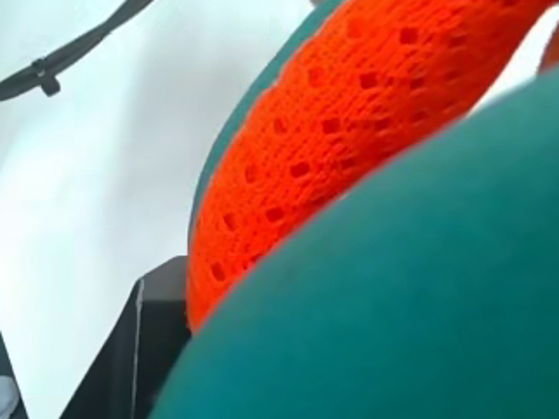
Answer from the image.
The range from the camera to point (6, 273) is 315 mm.
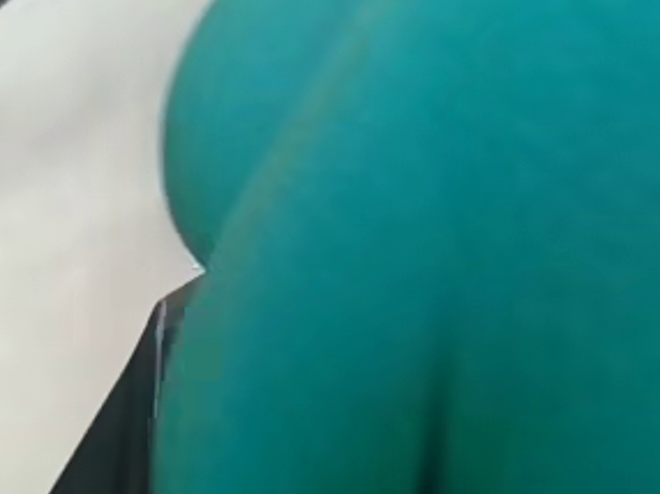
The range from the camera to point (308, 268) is 61 mm.
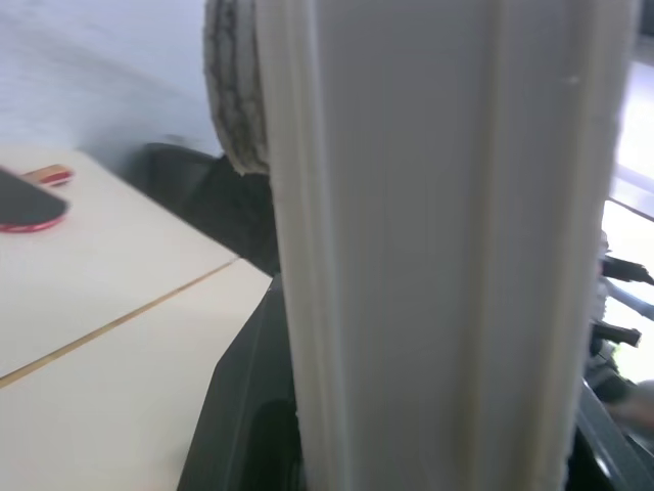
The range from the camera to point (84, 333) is 360 mm.
